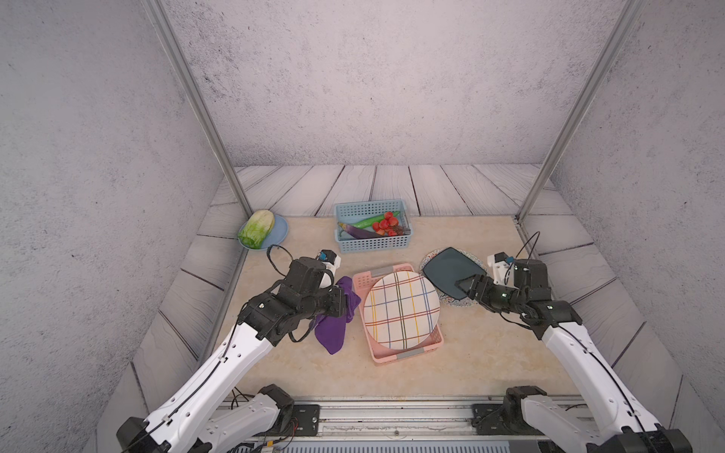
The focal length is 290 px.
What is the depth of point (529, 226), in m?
1.234
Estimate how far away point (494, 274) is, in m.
0.713
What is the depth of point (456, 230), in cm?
119.4
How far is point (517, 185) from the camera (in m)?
1.156
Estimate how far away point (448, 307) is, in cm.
95.7
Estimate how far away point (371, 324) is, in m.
0.917
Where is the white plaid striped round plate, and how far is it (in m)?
(401, 310), 0.905 m
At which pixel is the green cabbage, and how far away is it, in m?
(263, 221), 1.149 m
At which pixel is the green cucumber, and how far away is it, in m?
(364, 224), 1.184 m
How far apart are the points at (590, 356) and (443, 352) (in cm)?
44.3
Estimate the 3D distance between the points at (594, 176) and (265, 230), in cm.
113.6
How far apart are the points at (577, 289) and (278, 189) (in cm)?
114.7
